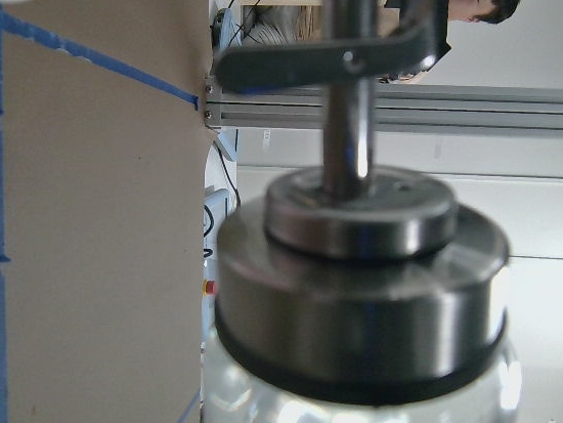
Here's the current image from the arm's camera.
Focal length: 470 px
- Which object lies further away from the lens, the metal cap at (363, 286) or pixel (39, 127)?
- Pixel (39, 127)
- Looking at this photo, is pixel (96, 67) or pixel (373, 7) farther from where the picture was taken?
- Pixel (96, 67)
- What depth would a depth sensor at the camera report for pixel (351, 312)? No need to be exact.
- 146 millimetres
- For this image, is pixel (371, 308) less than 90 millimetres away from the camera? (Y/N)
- N
